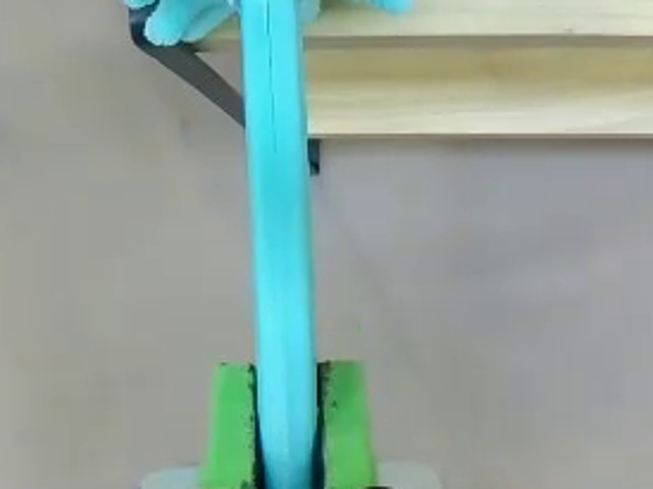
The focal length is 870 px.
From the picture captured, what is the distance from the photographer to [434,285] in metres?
0.549

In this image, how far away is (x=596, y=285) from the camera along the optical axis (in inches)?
20.95

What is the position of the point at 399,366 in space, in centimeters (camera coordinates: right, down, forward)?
(4.7, 7.8, 55.3)

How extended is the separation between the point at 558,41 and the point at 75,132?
1.465ft

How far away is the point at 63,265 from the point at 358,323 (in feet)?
0.688

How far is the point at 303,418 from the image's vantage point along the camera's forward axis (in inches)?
5.14

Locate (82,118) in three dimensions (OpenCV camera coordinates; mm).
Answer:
(-171, -88, 588)

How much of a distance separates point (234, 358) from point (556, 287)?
21.3 cm

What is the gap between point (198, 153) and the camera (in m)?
0.574

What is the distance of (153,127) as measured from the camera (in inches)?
22.81

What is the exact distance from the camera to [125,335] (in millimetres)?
582

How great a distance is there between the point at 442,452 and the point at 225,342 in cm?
15.9

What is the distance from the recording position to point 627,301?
1.736 feet

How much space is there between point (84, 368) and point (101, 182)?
13.1 centimetres

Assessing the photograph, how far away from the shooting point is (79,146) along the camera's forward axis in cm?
58.8

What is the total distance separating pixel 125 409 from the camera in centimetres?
58.2

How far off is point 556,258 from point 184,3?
428mm

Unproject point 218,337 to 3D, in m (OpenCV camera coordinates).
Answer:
(-0.071, 0.062, 0.572)
